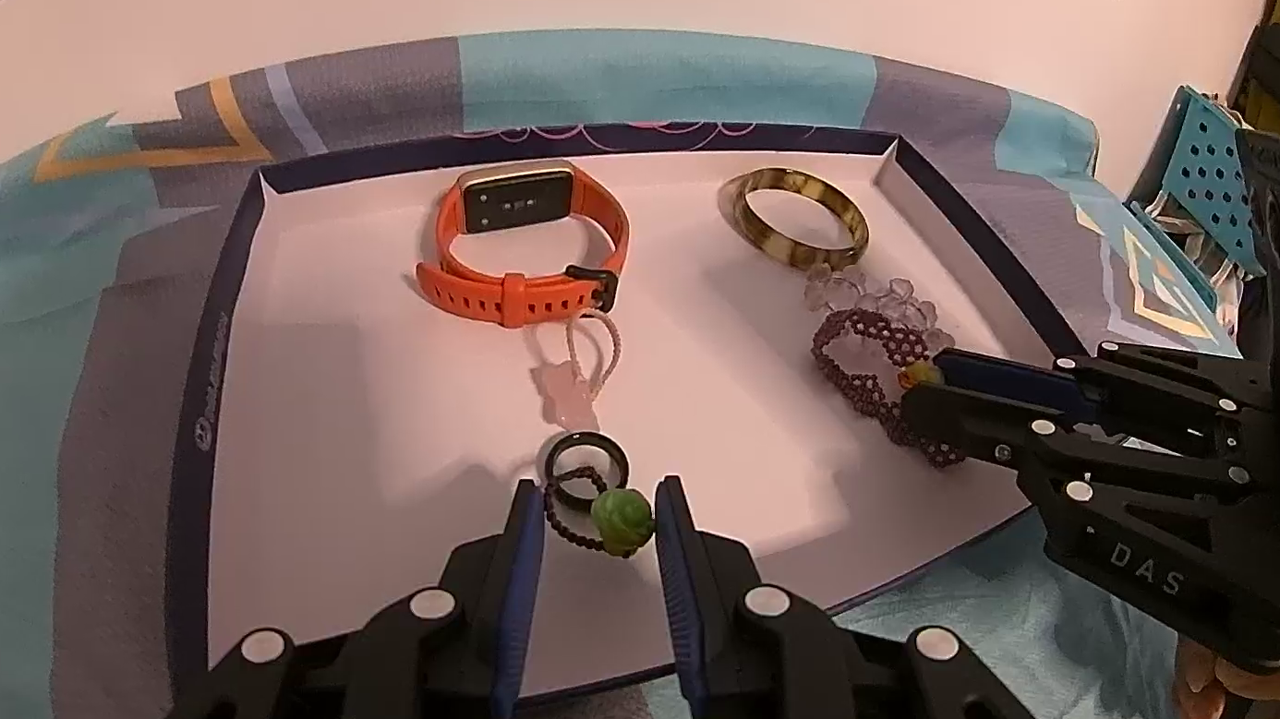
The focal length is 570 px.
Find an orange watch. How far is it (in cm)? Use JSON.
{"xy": [512, 195], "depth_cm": 19.7}
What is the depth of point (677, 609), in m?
0.086
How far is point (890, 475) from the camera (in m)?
0.158
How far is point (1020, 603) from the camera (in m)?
0.130
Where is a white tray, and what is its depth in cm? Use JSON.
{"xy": [379, 432], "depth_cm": 15.0}
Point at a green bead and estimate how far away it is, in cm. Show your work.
Location: (620, 511)
Edges: (609, 490), (638, 548)
Size in pixels = √((638 - 609)² + (548 - 490)²) = 65 px
True size ≈ 1.5 cm
Depth = focal length × true size / size in pixels = 570 × 1.5 / 65 = 13.2 cm
